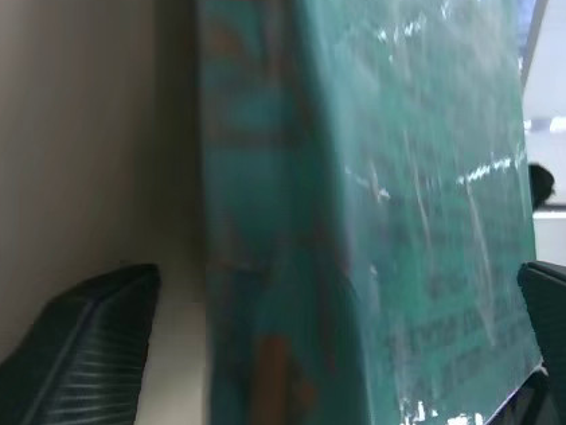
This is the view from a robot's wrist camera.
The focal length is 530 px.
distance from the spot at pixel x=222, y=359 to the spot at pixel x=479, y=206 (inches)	4
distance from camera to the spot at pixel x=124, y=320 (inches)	3
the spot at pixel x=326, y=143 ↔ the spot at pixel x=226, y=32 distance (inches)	1
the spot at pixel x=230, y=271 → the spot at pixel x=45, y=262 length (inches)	1
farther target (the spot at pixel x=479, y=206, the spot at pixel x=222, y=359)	spot at pixel x=479, y=206
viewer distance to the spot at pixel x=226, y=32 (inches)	3
